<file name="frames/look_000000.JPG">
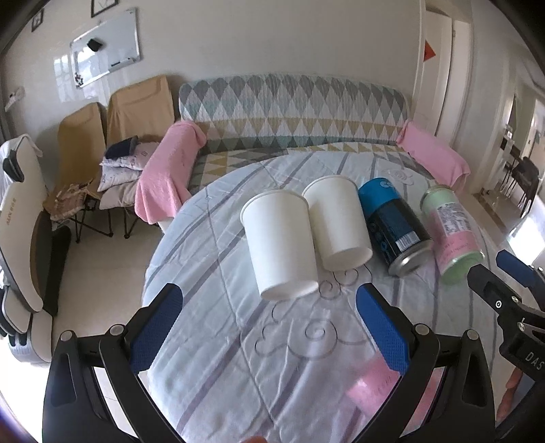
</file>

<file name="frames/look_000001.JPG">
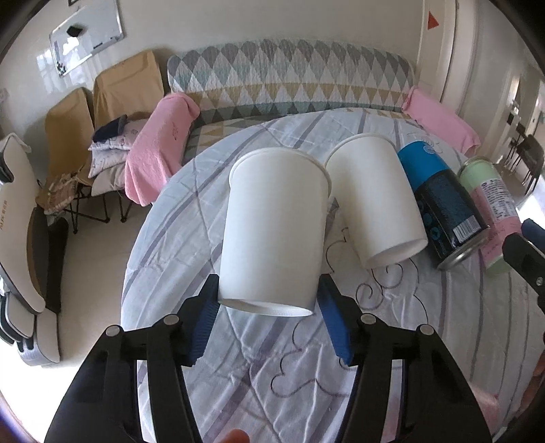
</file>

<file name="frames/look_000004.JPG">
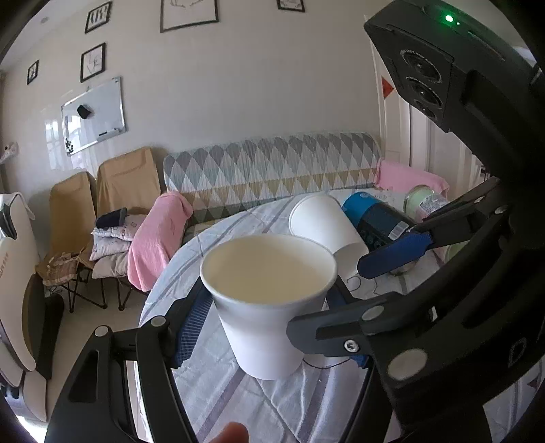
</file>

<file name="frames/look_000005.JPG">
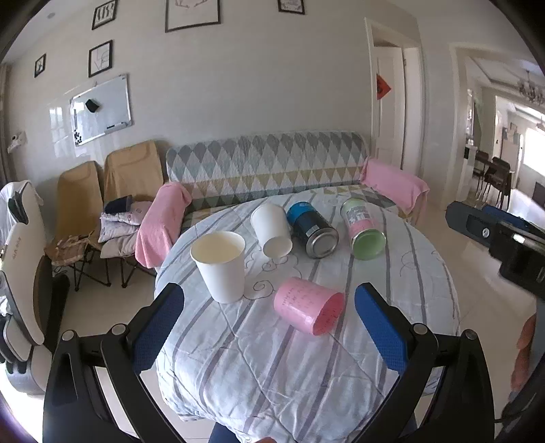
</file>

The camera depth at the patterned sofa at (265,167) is 1.404 meters.
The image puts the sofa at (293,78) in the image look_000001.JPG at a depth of 0.923 meters.
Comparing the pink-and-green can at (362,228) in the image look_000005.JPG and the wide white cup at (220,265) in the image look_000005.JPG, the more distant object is the pink-and-green can.
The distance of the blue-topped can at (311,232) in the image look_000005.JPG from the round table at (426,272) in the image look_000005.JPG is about 0.224 meters.
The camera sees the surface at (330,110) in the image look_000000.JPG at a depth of 1.104 meters.
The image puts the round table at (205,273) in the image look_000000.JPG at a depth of 0.211 meters.
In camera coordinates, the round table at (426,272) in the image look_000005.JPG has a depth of 0.282 meters.
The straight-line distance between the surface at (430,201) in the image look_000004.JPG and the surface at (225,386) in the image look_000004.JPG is 0.307 meters.
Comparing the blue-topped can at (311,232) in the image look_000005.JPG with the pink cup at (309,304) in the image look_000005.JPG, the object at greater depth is the blue-topped can.
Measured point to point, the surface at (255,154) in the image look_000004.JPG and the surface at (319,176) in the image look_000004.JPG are 0.447 meters apart.
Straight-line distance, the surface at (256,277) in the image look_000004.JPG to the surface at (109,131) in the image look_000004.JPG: 1.574 meters.
